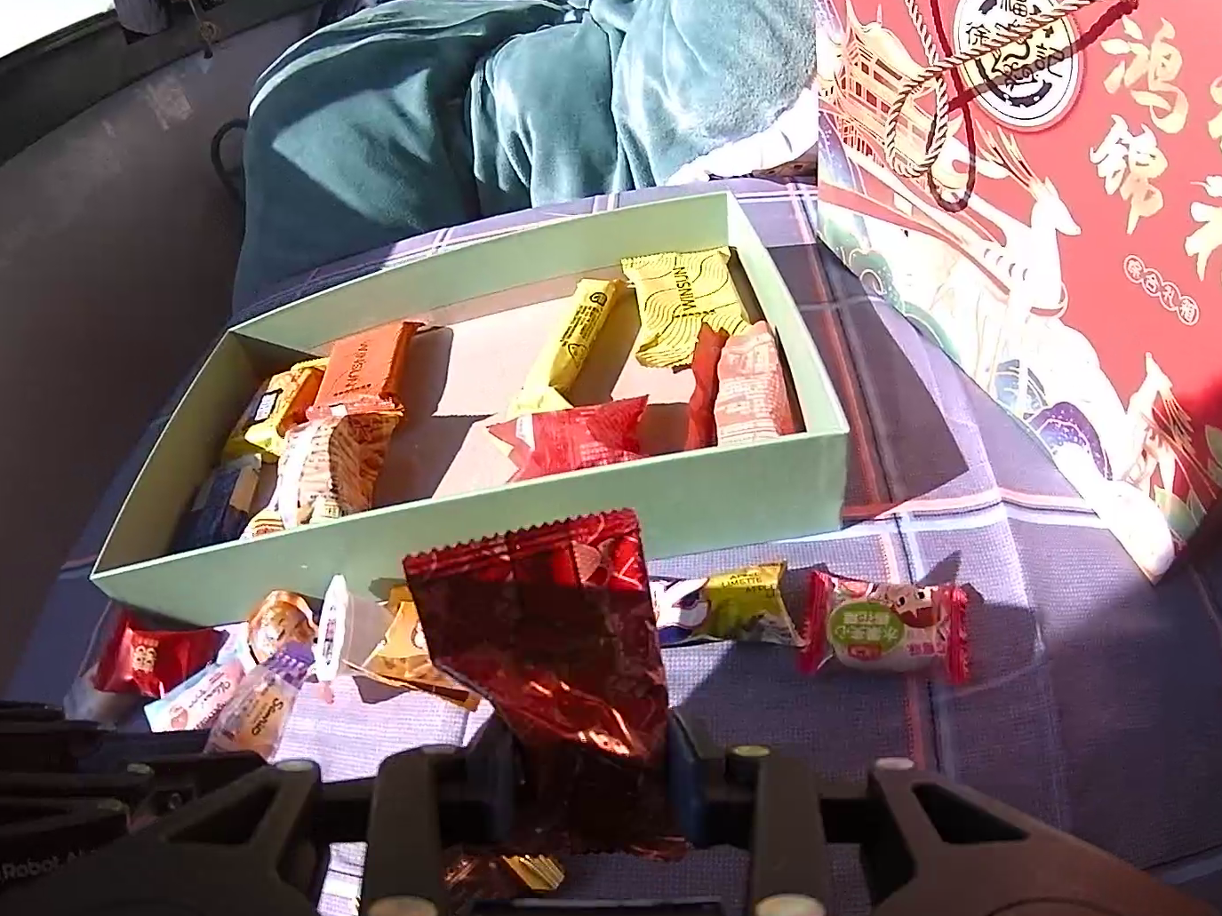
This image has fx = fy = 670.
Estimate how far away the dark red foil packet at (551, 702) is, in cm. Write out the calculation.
Physical size: about 6.5 cm
Opposite edges: (518, 532), (580, 851)
Size in pixels = sqrt((580 - 518)^2 + (851 - 532)^2) = 325 px
Depth = focal length * physical size / size in pixels = 670 * 6.5 / 325 = 13.4 cm
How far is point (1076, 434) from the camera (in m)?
0.244
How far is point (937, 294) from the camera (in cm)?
30.9
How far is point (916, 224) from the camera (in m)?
0.297
